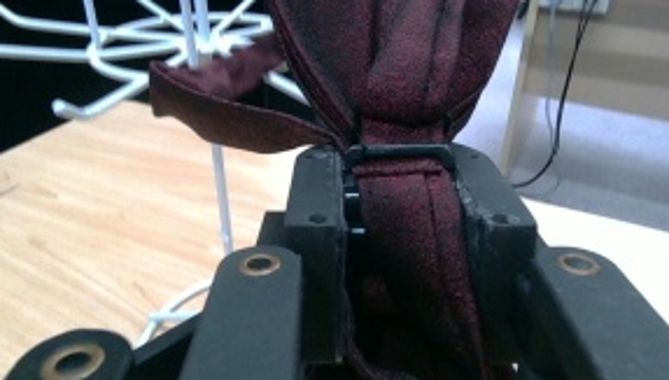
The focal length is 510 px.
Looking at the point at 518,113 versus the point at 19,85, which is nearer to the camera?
the point at 19,85

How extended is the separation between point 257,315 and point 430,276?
0.03 metres

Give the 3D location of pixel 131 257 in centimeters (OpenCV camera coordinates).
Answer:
(-16.0, 5.3, 40.9)

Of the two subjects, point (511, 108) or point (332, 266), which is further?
point (511, 108)

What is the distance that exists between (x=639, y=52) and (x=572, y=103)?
0.23 m

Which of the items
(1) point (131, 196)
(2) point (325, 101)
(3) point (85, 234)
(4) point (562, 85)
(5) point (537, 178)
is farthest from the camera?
(5) point (537, 178)

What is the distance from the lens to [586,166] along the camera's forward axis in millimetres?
1636

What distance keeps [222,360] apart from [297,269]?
18mm

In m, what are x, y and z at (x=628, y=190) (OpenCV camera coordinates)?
(0.975, 0.000, 1.650)

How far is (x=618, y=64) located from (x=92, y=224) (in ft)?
4.58

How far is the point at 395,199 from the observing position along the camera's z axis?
90mm

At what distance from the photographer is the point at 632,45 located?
1.31 metres

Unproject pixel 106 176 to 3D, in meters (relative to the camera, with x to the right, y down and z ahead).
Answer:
(-0.230, -0.015, 0.516)

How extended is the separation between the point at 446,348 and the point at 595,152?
1730mm

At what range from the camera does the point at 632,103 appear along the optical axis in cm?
138.7

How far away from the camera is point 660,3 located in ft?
4.05

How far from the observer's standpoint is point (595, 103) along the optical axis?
143.6 cm

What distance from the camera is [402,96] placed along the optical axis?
9.5cm

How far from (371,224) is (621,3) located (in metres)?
1.49

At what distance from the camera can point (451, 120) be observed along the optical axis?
103mm

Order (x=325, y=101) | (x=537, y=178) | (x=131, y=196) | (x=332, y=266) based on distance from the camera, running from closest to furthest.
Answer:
(x=332, y=266) → (x=325, y=101) → (x=131, y=196) → (x=537, y=178)

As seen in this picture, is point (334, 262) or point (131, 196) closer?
point (334, 262)

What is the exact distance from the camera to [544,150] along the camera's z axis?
5.182 ft
